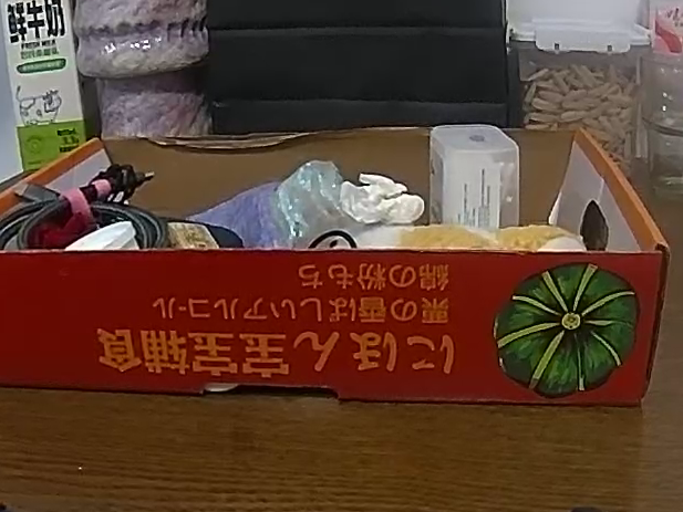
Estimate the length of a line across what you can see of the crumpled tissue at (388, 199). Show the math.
True size ≈ 4.2 cm
Endpoints: (339, 198), (424, 201)
Size in pixels = √((424 - 339)² + (201 - 198)²) = 85 px
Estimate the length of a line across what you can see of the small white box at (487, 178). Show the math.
True size ≈ 4.7 cm
Endpoints: (430, 178), (519, 178)
Size in pixels = 519 - 430 = 89 px
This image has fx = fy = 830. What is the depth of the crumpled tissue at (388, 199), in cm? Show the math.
Depth = focal length · true size / size in pixels = 830 · 4.2 / 85 = 41.0 cm
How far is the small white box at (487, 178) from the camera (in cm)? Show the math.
Depth = focal length · true size / size in pixels = 830 · 4.7 / 89 = 43.8 cm
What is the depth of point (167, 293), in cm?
34.2
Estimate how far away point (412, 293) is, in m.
0.323
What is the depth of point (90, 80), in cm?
78.4
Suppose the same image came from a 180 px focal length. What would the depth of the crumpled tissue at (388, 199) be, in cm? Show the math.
Depth = focal length · true size / size in pixels = 180 · 4.2 / 85 = 8.9 cm
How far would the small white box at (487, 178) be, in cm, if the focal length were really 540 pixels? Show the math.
Depth = focal length · true size / size in pixels = 540 · 4.7 / 89 = 28.5 cm
